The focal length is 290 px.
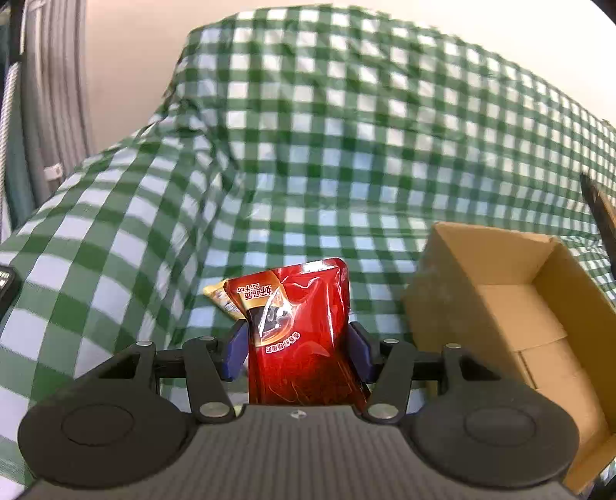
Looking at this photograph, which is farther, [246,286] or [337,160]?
[337,160]

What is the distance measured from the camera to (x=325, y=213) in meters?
0.531

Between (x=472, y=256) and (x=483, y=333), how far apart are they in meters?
0.174

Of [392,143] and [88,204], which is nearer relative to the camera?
[88,204]

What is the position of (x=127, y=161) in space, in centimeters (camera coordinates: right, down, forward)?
(-23.1, -12.9, 31.5)

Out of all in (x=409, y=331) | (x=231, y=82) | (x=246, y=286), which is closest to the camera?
(x=246, y=286)

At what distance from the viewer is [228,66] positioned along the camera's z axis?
1.388ft

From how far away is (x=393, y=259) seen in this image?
46.8 centimetres

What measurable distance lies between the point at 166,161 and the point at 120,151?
0.072 meters

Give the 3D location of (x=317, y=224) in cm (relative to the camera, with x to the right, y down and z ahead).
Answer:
(3.2, -6.1, 51.9)

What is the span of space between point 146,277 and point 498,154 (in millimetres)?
692

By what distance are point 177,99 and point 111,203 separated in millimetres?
301

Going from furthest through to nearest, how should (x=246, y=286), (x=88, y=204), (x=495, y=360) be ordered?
1. (x=88, y=204)
2. (x=495, y=360)
3. (x=246, y=286)

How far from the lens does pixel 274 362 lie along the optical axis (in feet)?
0.440

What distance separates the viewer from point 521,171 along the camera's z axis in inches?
20.09

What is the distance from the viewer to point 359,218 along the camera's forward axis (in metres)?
0.534

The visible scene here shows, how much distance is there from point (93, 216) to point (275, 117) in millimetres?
364

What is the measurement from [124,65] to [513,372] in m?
0.971

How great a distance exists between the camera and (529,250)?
34.7cm

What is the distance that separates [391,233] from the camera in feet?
1.701

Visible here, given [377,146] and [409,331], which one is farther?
[377,146]

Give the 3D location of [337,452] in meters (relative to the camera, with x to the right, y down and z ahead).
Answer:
(0.007, 0.040, 0.048)

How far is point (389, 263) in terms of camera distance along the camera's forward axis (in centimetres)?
45.7
